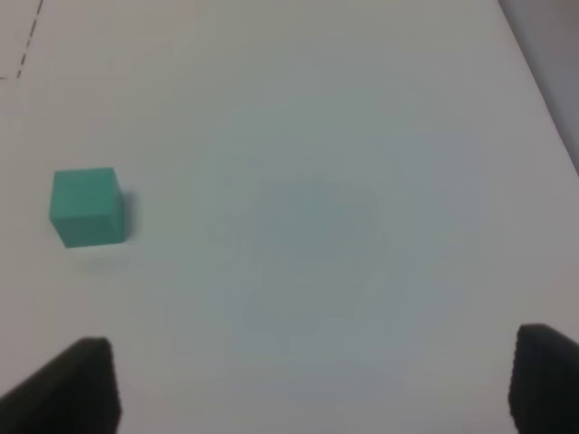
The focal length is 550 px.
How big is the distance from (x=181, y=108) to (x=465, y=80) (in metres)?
0.27

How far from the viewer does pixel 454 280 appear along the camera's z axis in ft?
1.33

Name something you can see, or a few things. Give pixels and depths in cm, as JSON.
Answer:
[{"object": "loose teal block", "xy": [87, 206], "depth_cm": 38.3}]

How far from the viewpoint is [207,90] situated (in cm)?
50.6

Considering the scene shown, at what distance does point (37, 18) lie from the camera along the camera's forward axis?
55.3cm

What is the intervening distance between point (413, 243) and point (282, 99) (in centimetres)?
18.4

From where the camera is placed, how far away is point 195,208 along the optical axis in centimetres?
43.1

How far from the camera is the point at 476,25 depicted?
0.59 m

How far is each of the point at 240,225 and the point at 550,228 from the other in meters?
0.24

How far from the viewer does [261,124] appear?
48.6cm

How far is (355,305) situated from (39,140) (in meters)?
0.29

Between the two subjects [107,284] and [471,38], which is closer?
[107,284]

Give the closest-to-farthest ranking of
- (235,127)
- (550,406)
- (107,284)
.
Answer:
(550,406) → (107,284) → (235,127)

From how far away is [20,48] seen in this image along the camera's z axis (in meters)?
0.53

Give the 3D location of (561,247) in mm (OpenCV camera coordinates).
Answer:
(207, 23, 427)

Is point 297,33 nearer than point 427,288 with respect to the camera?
No

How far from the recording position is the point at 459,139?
0.49m

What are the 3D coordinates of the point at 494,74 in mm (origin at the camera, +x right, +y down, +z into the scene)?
(197, -139, 541)
